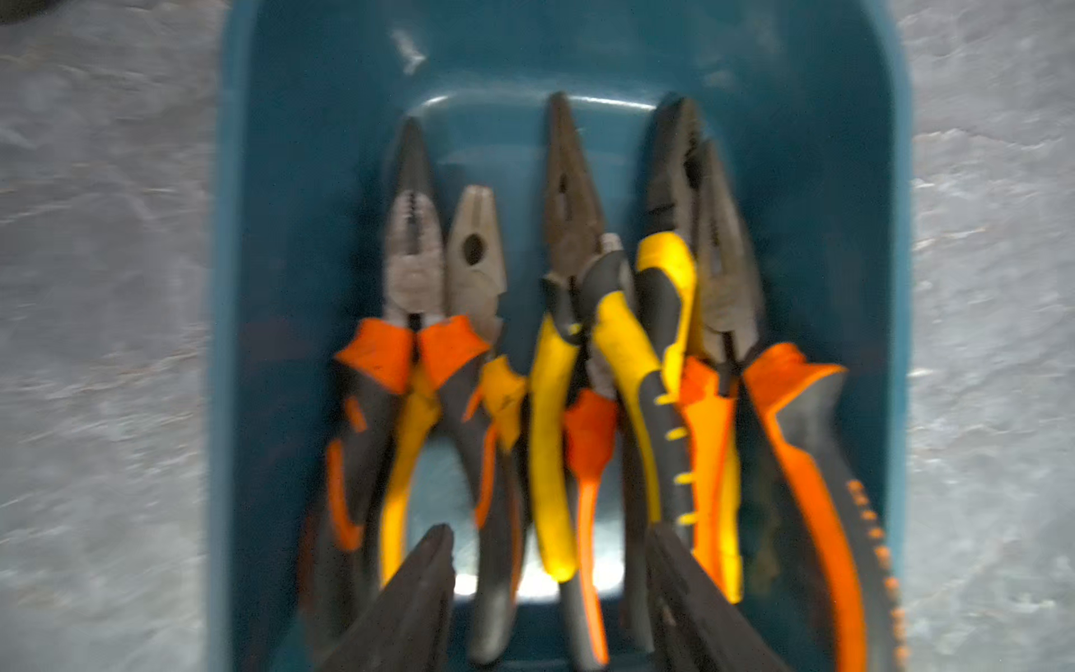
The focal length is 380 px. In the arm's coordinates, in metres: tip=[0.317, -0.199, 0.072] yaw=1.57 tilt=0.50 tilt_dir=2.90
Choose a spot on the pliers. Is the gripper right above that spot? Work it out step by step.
Pliers: pixel (793, 390)
Going straight down, the gripper lands at: (530, 493)
Offset right in the image ~ 0.065 m
Offset up in the image ~ 0.035 m
Image right, in the arm's axes = (cos(yaw), sin(yaw)) = (cos(1.57), sin(1.57)) = (0.001, 1.000)
Image up, in the arm's axes = (-sin(yaw), cos(yaw)) = (-1.000, 0.001)
Move = offset right * image right + offset up * image up = 0.065 * (0.001, 1.000) + 0.035 * (-1.000, 0.001) = (-0.035, 0.065) m
Target = tip + move = (0.317, -0.199) + (-0.035, 0.065) = (0.282, -0.134) m
Distance to move = sqrt((-0.035)**2 + 0.065**2) = 0.074 m
Lined up (within 0.02 m)? 0.074 >= 0.02, so no
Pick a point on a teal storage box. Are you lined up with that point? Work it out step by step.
Teal storage box: pixel (789, 71)
Going straight down, the gripper lands at: (530, 493)
Offset right in the image ~ 0.077 m
Offset up in the image ~ 0.124 m
Image right, in the arm's axes = (cos(yaw), sin(yaw)) = (cos(1.57), sin(1.57)) = (0.001, 1.000)
Image up, in the arm's axes = (-sin(yaw), cos(yaw)) = (-1.000, 0.001)
Move = offset right * image right + offset up * image up = 0.077 * (0.001, 1.000) + 0.124 * (-1.000, 0.001) = (-0.124, 0.077) m
Target = tip + move = (0.317, -0.199) + (-0.124, 0.077) = (0.193, -0.122) m
Distance to move = sqrt((-0.124)**2 + 0.077**2) = 0.146 m
Lined up (within 0.02 m)? 0.146 >= 0.02, so no
